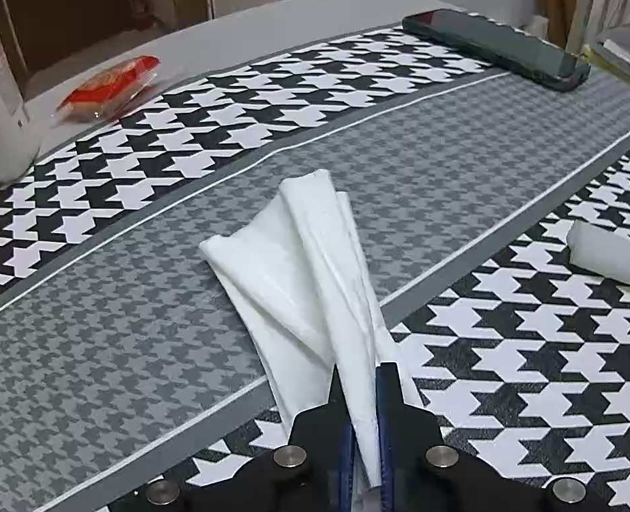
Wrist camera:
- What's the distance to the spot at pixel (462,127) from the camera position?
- 0.222 m
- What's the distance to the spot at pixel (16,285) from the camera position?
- 0.171 m
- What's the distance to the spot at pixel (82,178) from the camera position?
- 0.221 m
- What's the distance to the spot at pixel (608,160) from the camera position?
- 0.200 m
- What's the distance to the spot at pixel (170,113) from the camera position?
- 0.259 m
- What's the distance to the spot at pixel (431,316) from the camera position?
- 0.143 m
